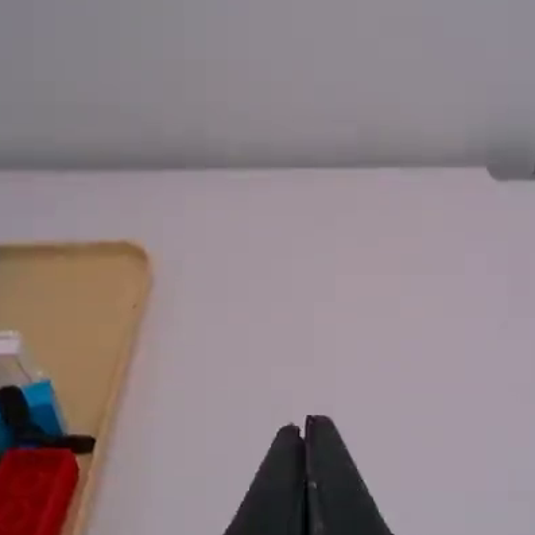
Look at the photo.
### Which way, and how far, should the hand shift sideways to be centered on the long red block @ column 16, row 511?
1: right: 5.0 in 2: left: 5.0 in
2

### Should the jaws be shifted right to match up with the small blue block @ column 41, row 407?
1: No 2: Yes
1

### How far does the TCP still need to travel forward to reach the level of the long red block @ column 16, row 511?
1: 3.5 in 2: 7.3 in 3: 15.4 in
1

### How far should the end effector advance along its axis to be level with the small blue block @ column 41, row 407?
1: 5.2 in 2: 10.8 in
1

